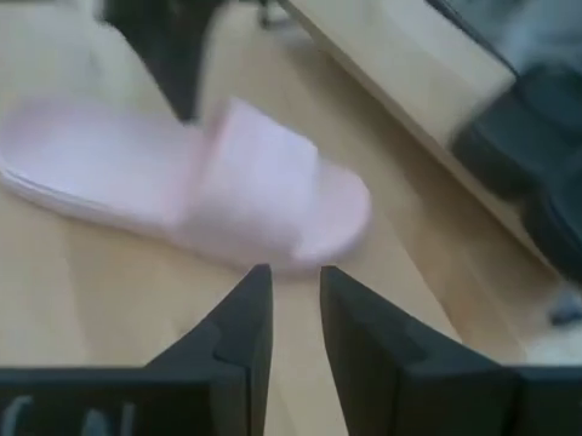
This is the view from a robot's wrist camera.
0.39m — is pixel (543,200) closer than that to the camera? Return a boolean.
True
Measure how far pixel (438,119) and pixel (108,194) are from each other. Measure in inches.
Approximately 10.9in.
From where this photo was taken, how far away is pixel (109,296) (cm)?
About 22.6cm from the camera.
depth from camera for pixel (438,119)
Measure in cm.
The camera is 35.2cm from pixel (438,119).
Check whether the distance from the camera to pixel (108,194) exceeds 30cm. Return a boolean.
False
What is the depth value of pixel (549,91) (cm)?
That's 36.7cm.
